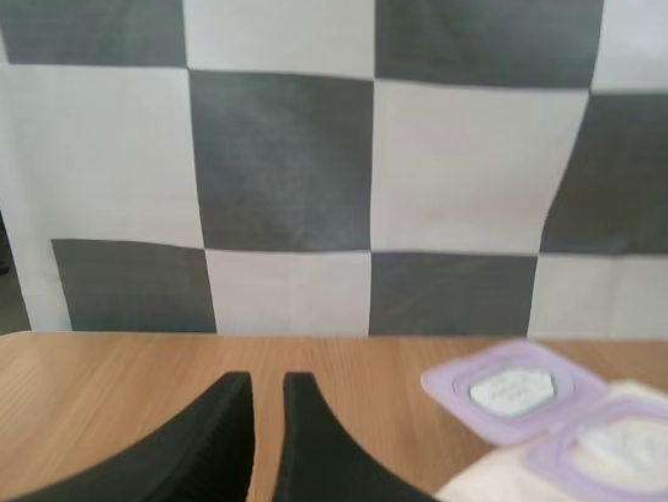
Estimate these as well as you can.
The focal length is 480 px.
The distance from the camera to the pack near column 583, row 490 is 0.208 metres.
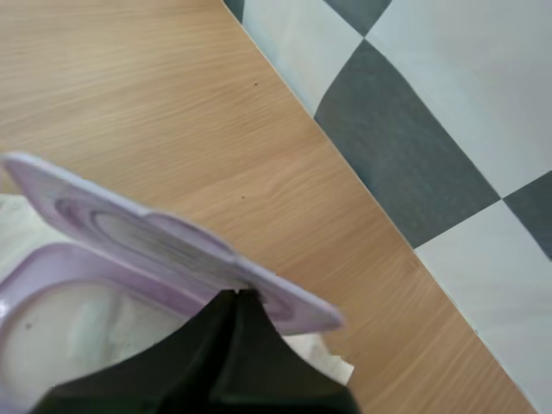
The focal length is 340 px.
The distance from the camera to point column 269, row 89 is 0.324 metres.
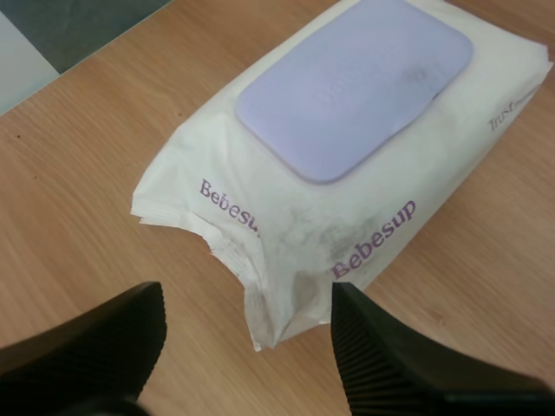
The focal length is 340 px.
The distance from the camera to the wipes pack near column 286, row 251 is 0.145 metres.
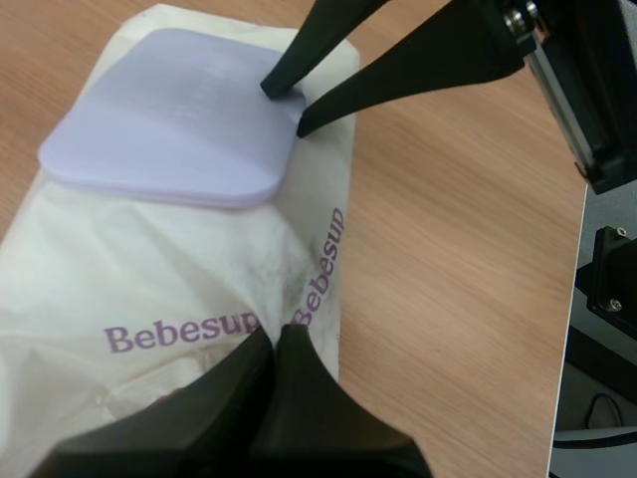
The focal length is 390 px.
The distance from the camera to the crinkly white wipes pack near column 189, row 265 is 0.119 metres.
